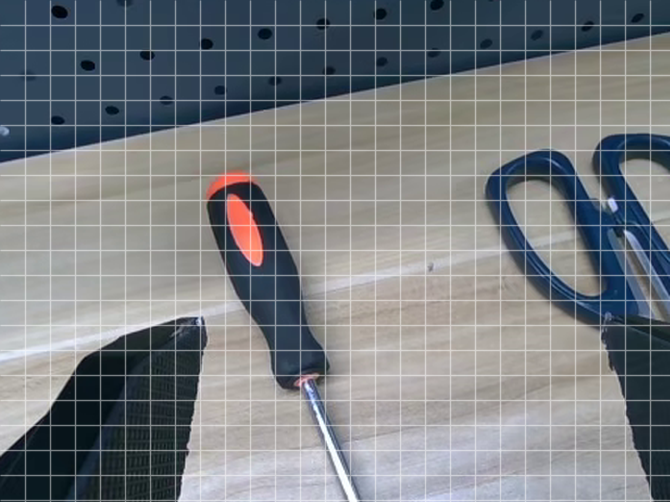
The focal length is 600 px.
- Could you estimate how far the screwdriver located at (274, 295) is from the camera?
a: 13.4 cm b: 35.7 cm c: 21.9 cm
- c: 21.9 cm
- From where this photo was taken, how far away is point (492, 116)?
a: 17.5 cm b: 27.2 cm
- b: 27.2 cm
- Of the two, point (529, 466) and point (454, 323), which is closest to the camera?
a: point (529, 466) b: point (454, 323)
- a: point (529, 466)
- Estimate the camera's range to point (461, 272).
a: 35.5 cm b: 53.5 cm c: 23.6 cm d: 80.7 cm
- c: 23.6 cm
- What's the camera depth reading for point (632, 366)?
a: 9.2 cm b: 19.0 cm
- a: 9.2 cm
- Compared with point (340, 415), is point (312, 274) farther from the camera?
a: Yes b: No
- a: Yes
